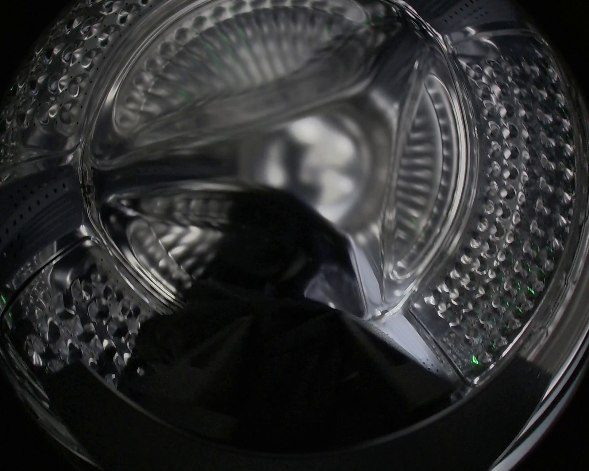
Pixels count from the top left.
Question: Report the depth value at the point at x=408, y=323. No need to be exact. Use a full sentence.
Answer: Along the camera's viewing axis, the point at x=408, y=323 is 19 centimeters out.

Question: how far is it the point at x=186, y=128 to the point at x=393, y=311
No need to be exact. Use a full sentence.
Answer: The segment joining the point at x=186, y=128 and the point at x=393, y=311 has a length of 34 centimeters.

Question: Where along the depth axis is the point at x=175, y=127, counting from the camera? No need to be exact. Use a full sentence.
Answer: The distance between the lens and the point at x=175, y=127 is 9 centimeters.

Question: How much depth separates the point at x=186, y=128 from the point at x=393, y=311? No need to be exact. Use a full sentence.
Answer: With the point at x=186, y=128 set to zero depth, the point at x=393, y=311 sits at 13 centimeters.

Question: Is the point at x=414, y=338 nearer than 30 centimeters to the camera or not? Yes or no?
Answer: yes

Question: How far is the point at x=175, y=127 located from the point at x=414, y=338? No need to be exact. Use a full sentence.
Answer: The Euclidean distance from the point at x=175, y=127 to the point at x=414, y=338 measures 35 centimeters.

